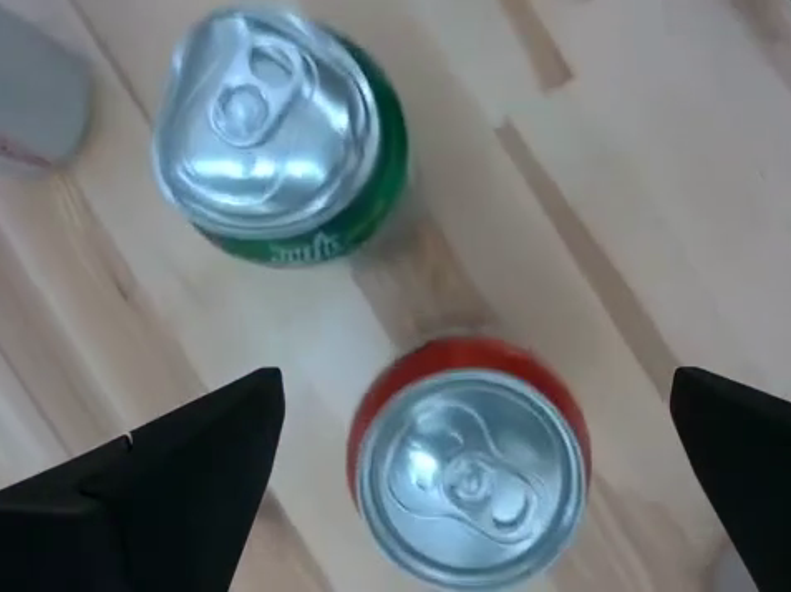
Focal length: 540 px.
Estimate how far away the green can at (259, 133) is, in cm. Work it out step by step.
Real span ~ 5.8 cm
Edges: (161, 108), (407, 172)
Span in the image = sqrt((407 - 161)**2 + (172 - 108)**2) = 254 px
Depth = focal length * real span / span in the image = 540 * 5.8 / 254 = 12.3 cm
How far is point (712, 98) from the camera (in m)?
0.236
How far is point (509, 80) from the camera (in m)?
0.239
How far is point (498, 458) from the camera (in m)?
0.121
